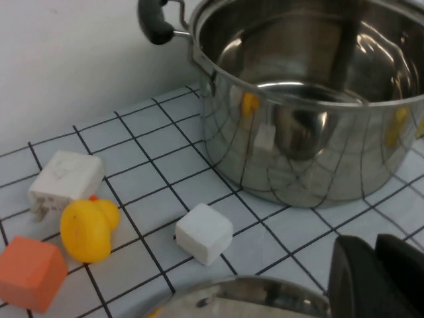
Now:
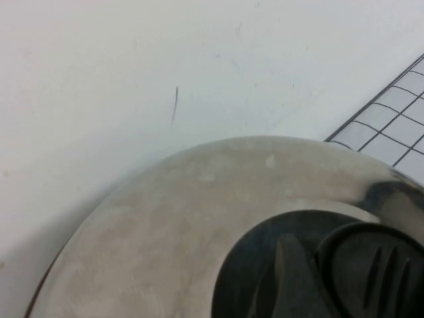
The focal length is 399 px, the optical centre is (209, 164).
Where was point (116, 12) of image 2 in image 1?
out of view
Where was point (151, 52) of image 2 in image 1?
out of view
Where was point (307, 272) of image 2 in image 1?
on the gripper
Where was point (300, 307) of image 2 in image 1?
on the gripper
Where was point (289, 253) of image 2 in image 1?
on the gripper
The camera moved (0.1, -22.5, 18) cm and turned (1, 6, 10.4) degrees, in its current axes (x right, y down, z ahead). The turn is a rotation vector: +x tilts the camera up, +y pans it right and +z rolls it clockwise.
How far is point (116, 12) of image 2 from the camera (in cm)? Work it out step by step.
Match in image 1: out of view, so can't triangulate
Depth ≈ 21.5 cm
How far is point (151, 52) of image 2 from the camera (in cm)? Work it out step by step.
Match in image 1: out of view, so can't triangulate
Depth ≈ 24.0 cm
